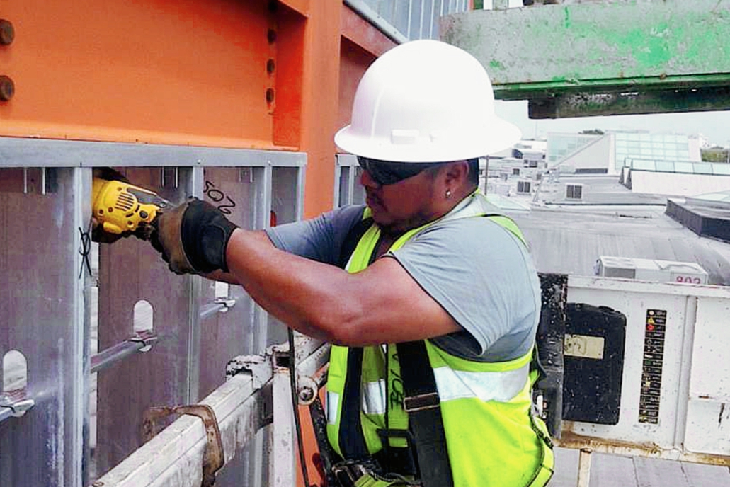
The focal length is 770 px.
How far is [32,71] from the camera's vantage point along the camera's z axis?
6.50 ft

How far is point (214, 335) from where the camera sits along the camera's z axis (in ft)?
12.3

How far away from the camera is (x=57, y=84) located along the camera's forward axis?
6.83 ft

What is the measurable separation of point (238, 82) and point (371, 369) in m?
1.61

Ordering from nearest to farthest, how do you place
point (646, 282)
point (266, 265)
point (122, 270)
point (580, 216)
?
point (266, 265) < point (122, 270) < point (646, 282) < point (580, 216)

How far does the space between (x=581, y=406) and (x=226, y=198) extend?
9.06 feet

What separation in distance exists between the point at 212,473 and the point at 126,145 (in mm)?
1067

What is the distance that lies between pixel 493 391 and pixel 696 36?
86.7 inches

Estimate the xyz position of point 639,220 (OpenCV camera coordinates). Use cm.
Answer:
(443, -37, 1242)

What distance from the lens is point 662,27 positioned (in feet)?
11.3

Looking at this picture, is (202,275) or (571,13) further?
(571,13)

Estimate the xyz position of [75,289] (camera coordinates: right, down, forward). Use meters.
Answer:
(-0.79, 0.13, 2.08)

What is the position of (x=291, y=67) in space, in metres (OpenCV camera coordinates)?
(-0.35, -0.83, 3.62)

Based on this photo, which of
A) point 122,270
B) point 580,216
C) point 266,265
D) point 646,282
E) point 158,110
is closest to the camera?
point 266,265

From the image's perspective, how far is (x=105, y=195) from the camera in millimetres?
2191

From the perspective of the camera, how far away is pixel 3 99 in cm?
187

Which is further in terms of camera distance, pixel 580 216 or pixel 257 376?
pixel 580 216

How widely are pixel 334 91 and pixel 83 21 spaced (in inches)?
82.3

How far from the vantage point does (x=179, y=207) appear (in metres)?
2.11

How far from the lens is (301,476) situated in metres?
4.27

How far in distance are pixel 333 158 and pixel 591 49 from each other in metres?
1.57

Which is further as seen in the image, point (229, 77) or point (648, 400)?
point (648, 400)

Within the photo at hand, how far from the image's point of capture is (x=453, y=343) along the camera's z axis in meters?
1.95
